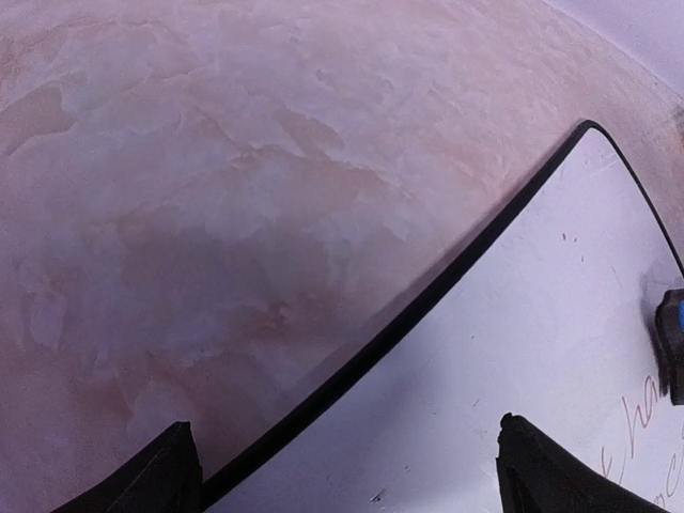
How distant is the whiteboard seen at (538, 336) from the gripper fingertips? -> Close to 0.100 meters.
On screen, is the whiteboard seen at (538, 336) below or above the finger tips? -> The whiteboard seen at (538, 336) appears above the finger tips in the picture.
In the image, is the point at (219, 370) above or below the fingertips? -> In the image, the point at (219, 370) is above the fingertips.
